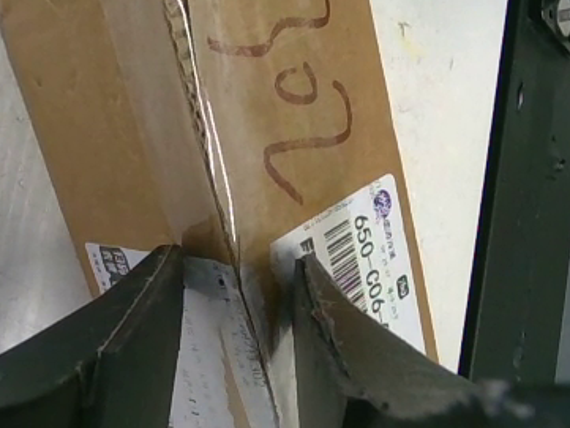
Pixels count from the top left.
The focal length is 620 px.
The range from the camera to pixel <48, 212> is 7 inches.
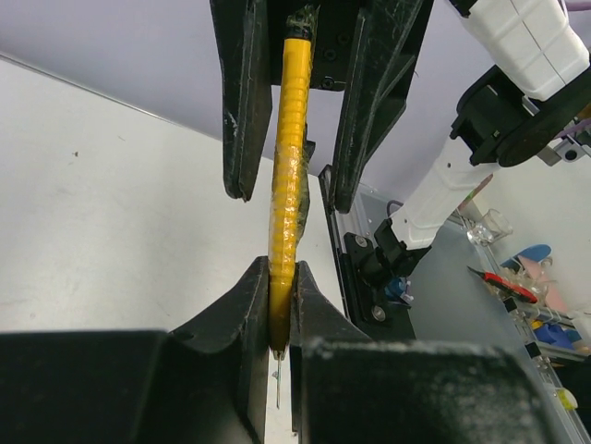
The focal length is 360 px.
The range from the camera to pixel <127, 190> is 21 inches.
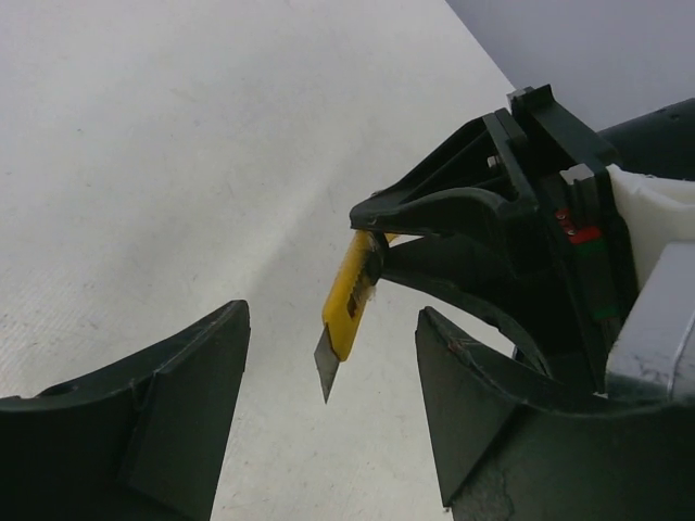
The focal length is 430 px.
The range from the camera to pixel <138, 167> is 12 inches.
